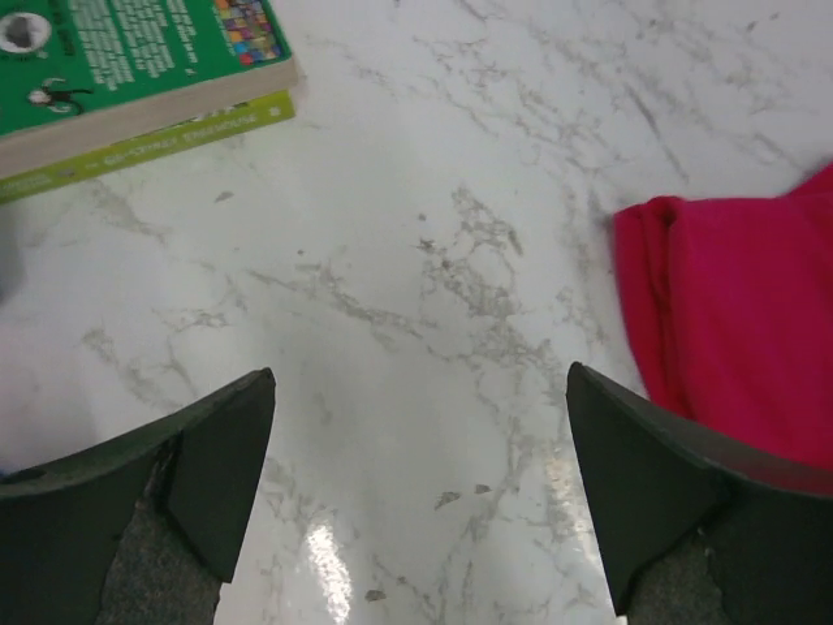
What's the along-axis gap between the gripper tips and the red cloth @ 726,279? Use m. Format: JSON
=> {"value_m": 0.118}
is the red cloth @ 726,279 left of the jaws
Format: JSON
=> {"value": false}
